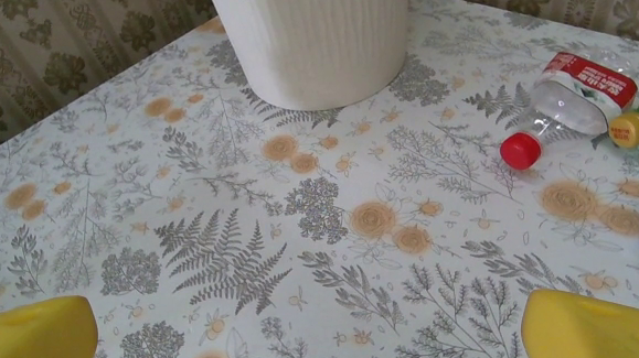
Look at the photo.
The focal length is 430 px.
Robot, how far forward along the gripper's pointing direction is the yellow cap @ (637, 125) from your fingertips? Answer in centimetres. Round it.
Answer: about 27 centimetres
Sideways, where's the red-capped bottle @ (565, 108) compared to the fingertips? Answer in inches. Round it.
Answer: right: 10 inches
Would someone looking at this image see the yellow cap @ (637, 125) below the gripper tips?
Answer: no
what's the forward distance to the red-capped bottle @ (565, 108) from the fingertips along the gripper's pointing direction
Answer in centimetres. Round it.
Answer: about 32 centimetres
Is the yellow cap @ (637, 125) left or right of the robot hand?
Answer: right
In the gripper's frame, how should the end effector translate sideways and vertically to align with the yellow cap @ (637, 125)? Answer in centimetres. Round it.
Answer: right: 29 centimetres, down: 6 centimetres
